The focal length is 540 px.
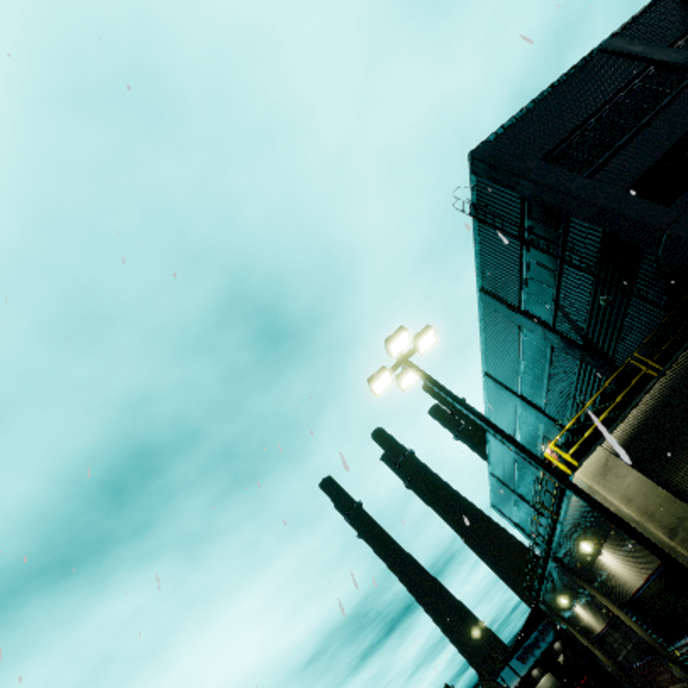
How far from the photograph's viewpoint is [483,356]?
31.9m

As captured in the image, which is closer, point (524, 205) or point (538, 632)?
point (524, 205)

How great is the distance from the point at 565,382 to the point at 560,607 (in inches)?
404

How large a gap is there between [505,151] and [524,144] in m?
0.91

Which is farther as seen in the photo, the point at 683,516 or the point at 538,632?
the point at 538,632

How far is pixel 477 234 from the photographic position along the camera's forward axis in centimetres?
2408

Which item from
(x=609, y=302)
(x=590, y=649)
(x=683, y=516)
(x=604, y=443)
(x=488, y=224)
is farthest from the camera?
(x=590, y=649)

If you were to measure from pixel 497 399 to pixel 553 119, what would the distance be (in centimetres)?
1855

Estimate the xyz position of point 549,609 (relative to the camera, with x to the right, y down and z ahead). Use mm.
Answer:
(9688, 12264, 25521)

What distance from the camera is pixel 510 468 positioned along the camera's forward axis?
4172 centimetres

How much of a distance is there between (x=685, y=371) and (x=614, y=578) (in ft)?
22.5

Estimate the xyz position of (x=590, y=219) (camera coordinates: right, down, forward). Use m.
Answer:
(8.40, -4.23, 18.31)

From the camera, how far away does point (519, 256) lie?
23027mm

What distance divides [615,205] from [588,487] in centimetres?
949

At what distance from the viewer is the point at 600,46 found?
22.5m

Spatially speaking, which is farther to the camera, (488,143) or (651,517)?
(488,143)

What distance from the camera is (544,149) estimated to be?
65.9ft

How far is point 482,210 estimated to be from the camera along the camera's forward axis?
74.9ft

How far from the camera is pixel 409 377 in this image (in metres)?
15.8

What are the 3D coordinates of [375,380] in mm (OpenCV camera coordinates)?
(921, 956, 14634)

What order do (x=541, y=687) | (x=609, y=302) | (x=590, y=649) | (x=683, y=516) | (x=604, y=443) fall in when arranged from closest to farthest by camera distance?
(x=683, y=516)
(x=604, y=443)
(x=609, y=302)
(x=590, y=649)
(x=541, y=687)

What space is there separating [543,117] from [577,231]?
16.8 ft

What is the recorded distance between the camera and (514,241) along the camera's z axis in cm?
2257
